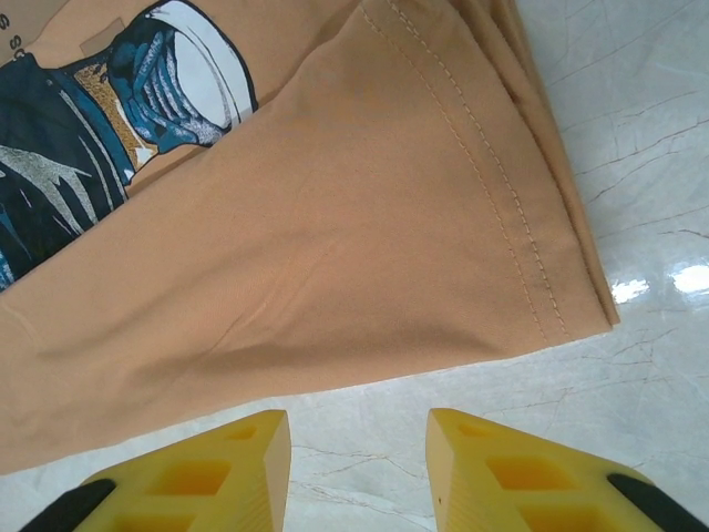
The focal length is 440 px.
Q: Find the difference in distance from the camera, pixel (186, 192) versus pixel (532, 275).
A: Just about 0.9 inches.
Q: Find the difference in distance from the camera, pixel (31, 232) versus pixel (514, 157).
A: Just about 2.9 inches.
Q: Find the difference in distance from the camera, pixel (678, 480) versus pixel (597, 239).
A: Just about 1.0 inches.
